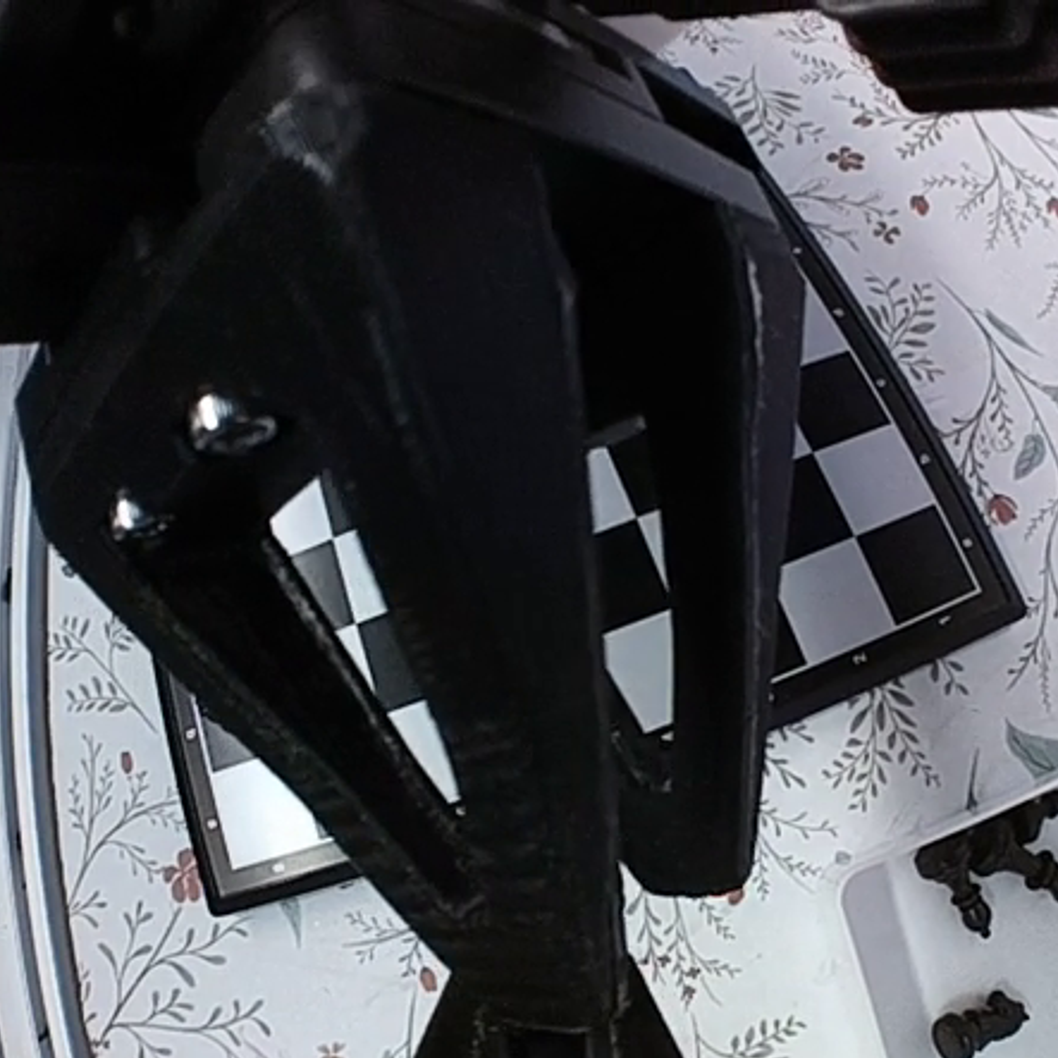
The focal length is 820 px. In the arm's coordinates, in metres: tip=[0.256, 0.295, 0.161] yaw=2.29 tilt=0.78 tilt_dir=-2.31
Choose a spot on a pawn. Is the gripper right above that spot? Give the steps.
Pawn: pixel (958, 1037)
Spot straight below the gripper: (605, 900)
Error right in the picture ≈ 0.107 m
Error up in the picture ≈ -0.052 m
Picture right, in the arm's axes = (cos(yaw), sin(yaw)) = (cos(2.29), sin(2.29)) = (-0.659, 0.752)
Picture up, in the arm's axes = (-sin(yaw), cos(yaw)) = (-0.752, -0.659)
Move = error right * picture right + error up * picture up = 0.107 * (-0.659, 0.752) + (-0.052) * (-0.752, -0.659) = (-0.031, 0.115) m
Target = tip + move = (0.256, 0.295) + (-0.031, 0.115) = (0.225, 0.410) m
Length of the move = sqrt((-0.031)^2 + 0.115^2) = 0.119 m
Lined up (within 0.02 m)? 0.119 >= 0.02, so no
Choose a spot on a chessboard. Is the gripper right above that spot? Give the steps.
Chessboard: pixel (896, 579)
Spot straight below the gripper: (605, 900)
Error right in the picture ≈ 0.097 m
Error up in the picture ≈ 0.092 m
Picture right, in the arm's axes = (cos(yaw), sin(yaw)) = (cos(2.29), sin(2.29)) = (-0.659, 0.752)
Picture up, in the arm's axes = (-sin(yaw), cos(yaw)) = (-0.752, -0.659)
Move = error right * picture right + error up * picture up = 0.097 * (-0.659, 0.752) + 0.092 * (-0.752, -0.659) = (-0.133, 0.012) m
Target = tip + move = (0.256, 0.295) + (-0.133, 0.012) = (0.123, 0.307) m
Length of the move = sqrt((-0.133)^2 + 0.012^2) = 0.134 m
Lined up (within 0.02 m)? 0.134 >= 0.02, so no
